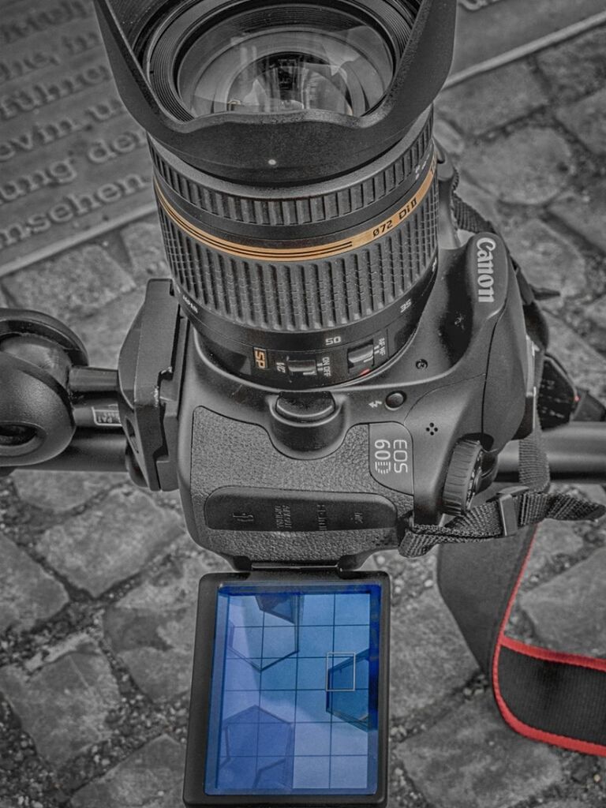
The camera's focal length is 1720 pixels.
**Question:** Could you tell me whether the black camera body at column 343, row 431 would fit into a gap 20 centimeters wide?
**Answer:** yep

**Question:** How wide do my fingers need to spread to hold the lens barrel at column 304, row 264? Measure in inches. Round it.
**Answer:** about 3 inches

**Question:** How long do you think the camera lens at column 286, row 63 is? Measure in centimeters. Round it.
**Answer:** about 7 centimeters

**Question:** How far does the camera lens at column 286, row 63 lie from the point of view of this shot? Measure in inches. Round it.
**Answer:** about 21 inches

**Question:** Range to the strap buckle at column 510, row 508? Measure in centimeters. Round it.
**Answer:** about 55 centimeters

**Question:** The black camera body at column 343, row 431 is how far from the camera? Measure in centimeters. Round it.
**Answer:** about 54 centimeters

